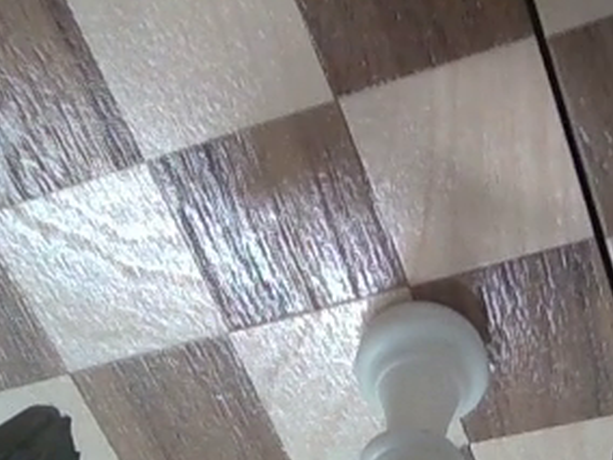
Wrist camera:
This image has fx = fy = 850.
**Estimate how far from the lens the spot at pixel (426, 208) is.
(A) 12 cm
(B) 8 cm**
(A) 12 cm

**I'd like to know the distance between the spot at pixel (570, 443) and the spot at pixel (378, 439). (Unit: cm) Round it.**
4 cm

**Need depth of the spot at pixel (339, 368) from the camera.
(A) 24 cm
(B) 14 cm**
(B) 14 cm

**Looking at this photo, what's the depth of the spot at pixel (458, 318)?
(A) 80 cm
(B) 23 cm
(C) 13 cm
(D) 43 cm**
(C) 13 cm

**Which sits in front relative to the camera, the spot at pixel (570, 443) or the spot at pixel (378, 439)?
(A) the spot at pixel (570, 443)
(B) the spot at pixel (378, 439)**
(B) the spot at pixel (378, 439)

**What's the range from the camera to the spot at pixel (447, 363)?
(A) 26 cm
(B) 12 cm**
(B) 12 cm

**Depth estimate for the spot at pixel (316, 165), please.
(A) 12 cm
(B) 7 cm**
(A) 12 cm

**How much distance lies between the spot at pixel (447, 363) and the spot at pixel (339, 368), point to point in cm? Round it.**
2 cm

